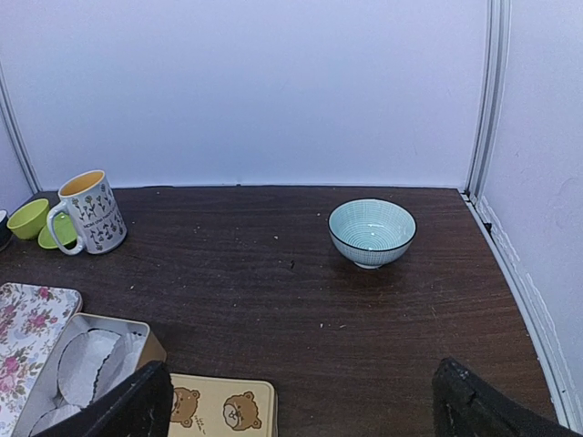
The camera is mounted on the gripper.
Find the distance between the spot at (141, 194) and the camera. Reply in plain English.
61.9 centimeters.

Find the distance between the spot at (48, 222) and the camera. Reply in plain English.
Approximately 36.6 centimeters.

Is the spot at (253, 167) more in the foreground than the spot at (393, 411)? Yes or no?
no

